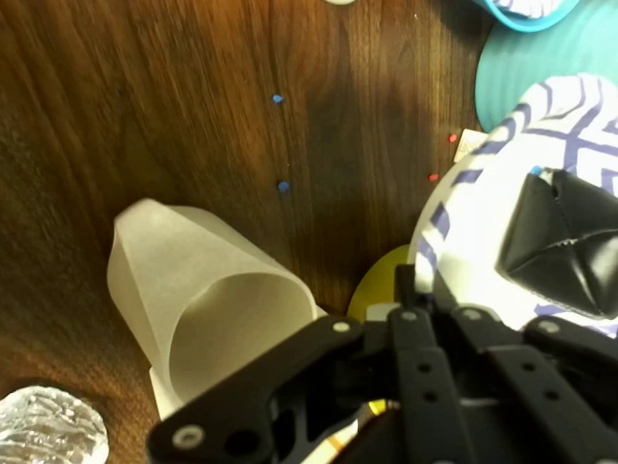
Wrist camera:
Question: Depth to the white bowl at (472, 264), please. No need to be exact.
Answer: Roughly 192 mm

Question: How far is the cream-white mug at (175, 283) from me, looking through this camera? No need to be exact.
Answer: Roughly 201 mm

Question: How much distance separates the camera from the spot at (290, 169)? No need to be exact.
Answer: Roughly 328 mm

